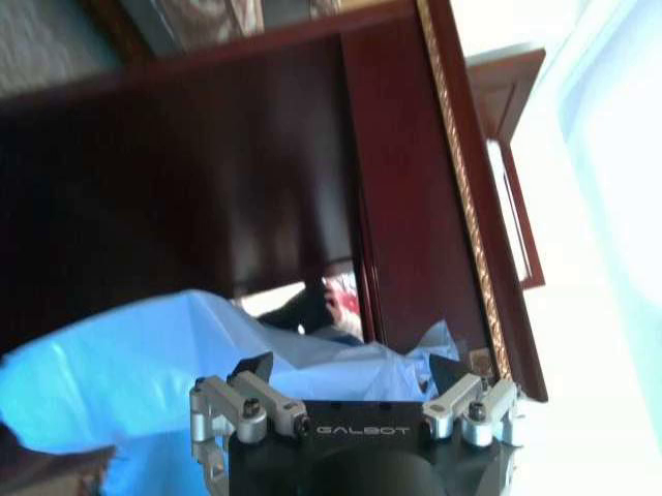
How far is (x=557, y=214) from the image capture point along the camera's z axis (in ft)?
8.928

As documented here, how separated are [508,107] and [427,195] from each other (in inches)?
98.68

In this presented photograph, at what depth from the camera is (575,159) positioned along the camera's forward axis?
2.685 meters

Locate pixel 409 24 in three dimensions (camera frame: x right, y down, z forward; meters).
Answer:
(0.109, -0.253, 0.499)

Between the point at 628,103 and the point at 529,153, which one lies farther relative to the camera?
the point at 529,153

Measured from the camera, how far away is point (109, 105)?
496 millimetres

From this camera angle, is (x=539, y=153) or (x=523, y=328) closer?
(x=523, y=328)

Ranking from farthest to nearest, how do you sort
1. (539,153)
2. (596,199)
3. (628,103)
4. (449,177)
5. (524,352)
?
(539,153), (596,199), (628,103), (449,177), (524,352)

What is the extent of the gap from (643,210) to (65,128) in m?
2.837

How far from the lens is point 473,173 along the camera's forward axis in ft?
1.447

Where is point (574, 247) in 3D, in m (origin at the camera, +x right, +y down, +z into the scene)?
(1.877, -0.020, 2.627)

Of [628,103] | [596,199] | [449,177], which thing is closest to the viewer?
[449,177]

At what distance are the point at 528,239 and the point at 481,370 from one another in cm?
273.9

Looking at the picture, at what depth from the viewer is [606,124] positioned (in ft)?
7.733

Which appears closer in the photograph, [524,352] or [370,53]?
[524,352]

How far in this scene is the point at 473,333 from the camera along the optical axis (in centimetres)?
40.3

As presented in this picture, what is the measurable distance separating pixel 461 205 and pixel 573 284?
2.716 meters

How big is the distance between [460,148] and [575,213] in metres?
2.826

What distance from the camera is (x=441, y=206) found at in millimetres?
441

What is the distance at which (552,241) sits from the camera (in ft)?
8.831

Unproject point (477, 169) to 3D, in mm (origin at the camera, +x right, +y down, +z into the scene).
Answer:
(185, -80, 439)

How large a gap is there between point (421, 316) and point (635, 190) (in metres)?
2.556

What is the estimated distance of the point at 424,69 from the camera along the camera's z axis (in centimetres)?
48.4
